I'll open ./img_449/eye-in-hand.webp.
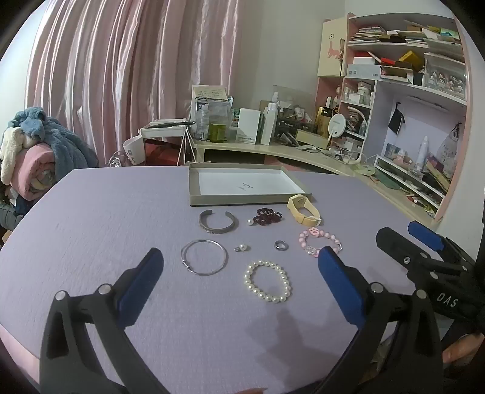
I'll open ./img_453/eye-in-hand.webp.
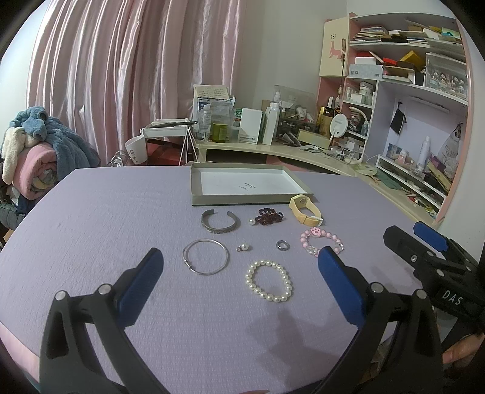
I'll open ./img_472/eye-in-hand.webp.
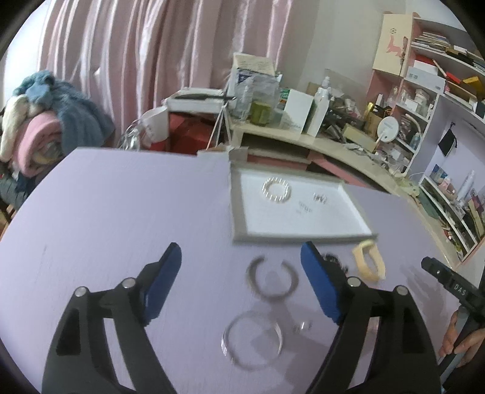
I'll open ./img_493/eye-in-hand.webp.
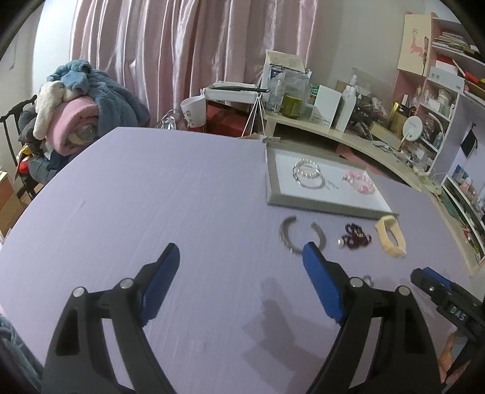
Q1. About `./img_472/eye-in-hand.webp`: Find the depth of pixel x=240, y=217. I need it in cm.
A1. 30.8

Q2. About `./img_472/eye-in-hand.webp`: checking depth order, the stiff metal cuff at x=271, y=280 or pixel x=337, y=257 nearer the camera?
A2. stiff metal cuff at x=271, y=280

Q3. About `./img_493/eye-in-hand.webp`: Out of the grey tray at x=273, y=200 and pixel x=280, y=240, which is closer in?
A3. pixel x=280, y=240

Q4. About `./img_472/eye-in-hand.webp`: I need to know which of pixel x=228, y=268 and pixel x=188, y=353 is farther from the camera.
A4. pixel x=228, y=268

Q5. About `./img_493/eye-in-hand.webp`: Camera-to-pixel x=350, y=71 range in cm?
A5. 81.9

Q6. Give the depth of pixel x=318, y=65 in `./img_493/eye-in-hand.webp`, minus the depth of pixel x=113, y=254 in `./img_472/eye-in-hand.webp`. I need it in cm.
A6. 63.8

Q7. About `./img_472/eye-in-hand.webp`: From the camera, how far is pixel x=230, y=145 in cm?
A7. 71.2

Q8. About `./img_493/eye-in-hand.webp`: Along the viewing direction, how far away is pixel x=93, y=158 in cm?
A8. 33.4

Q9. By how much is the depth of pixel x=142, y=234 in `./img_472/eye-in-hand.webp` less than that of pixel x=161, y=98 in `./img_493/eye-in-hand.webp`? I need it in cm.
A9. 68.8

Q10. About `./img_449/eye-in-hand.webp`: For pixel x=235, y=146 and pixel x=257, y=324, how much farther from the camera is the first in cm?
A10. 72.4

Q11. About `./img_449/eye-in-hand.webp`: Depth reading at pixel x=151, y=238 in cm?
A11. 28.4

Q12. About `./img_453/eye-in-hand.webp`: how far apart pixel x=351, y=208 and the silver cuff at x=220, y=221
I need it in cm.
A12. 36.9

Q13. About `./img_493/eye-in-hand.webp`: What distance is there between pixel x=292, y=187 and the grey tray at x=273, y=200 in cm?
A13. 7.4

